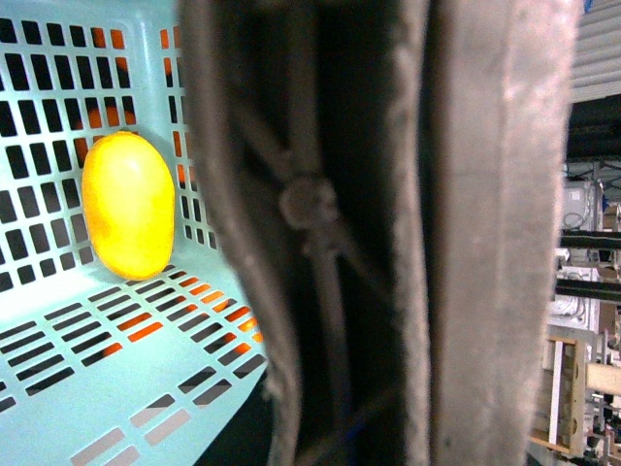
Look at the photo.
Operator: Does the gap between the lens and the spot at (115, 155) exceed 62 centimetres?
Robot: no
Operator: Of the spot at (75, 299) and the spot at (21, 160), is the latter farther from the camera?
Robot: no
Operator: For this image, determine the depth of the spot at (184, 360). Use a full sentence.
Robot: The distance between the lens and the spot at (184, 360) is 23.5 centimetres.
